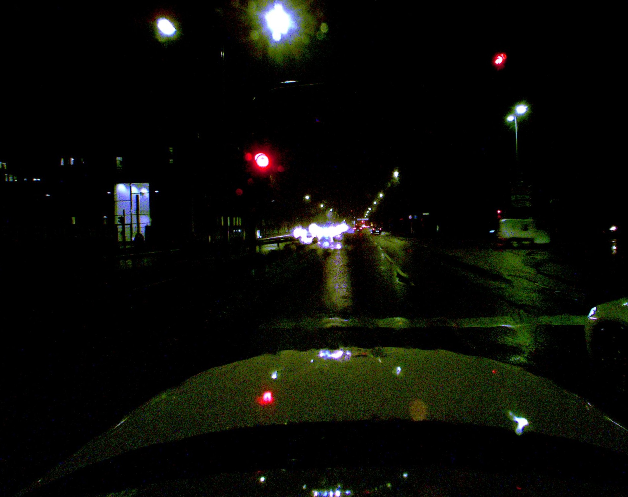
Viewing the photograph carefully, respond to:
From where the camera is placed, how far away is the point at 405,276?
9502 millimetres

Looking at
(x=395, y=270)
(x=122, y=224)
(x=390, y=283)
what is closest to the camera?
(x=390, y=283)

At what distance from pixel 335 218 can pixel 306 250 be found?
2630cm

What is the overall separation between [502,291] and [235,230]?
6058 centimetres

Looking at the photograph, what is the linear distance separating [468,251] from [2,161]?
17420 millimetres

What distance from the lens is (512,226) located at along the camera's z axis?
58.5 feet

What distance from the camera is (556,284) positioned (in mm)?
7431

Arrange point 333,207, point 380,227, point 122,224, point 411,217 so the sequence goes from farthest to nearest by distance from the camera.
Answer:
point 380,227
point 411,217
point 333,207
point 122,224

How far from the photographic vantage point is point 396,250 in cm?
1858

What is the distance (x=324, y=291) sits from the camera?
312 inches

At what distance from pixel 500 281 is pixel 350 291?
4.14 metres

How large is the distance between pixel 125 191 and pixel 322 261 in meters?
23.6

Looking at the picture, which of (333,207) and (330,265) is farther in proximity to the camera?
(333,207)

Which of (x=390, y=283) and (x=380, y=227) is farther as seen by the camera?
(x=380, y=227)

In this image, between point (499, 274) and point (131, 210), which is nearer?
point (499, 274)

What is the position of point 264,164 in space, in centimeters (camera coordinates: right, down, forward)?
(-131, -229, 893)

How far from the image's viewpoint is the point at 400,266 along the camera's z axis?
11.7 metres

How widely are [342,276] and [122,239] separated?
25.9 m

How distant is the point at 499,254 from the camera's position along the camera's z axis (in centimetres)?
1456

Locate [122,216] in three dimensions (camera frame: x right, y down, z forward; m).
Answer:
(-15.88, -2.73, 29.30)

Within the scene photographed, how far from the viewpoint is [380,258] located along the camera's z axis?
1474cm

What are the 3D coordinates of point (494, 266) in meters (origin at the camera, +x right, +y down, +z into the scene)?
(6.60, 0.66, 10.96)

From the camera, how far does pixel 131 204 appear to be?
30.6m
